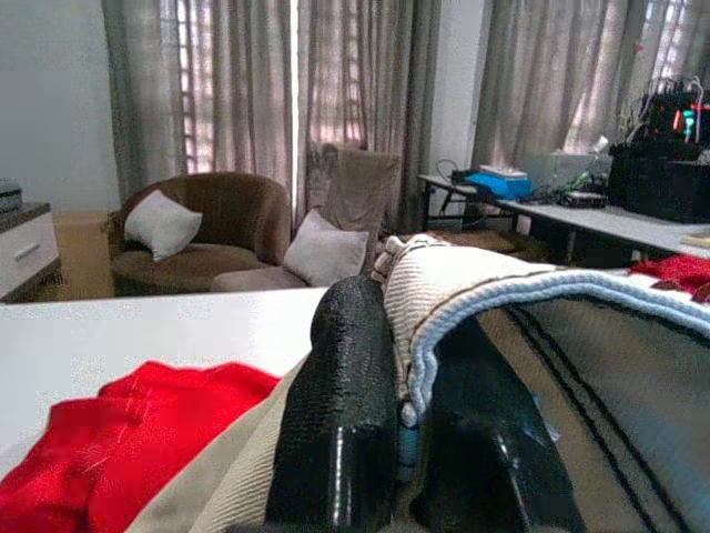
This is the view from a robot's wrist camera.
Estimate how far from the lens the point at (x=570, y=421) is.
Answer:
88 mm
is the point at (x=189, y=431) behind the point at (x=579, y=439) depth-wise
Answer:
yes
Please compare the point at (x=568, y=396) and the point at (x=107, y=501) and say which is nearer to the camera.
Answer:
the point at (x=568, y=396)
